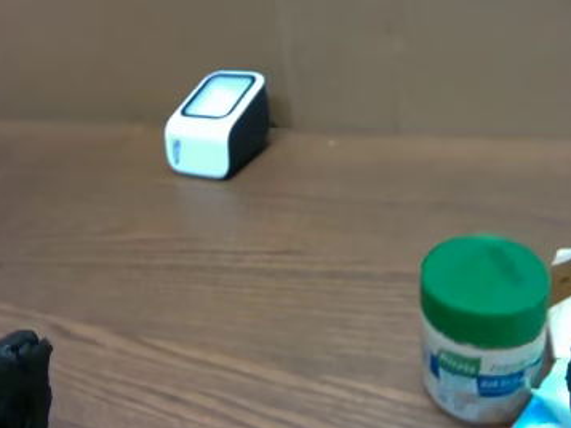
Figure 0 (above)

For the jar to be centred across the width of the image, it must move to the left.
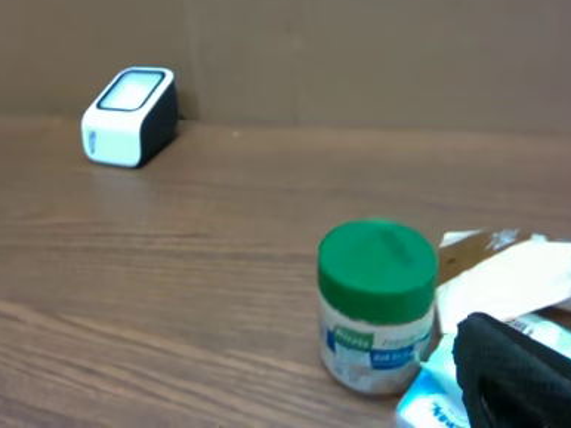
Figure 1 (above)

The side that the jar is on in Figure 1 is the right.
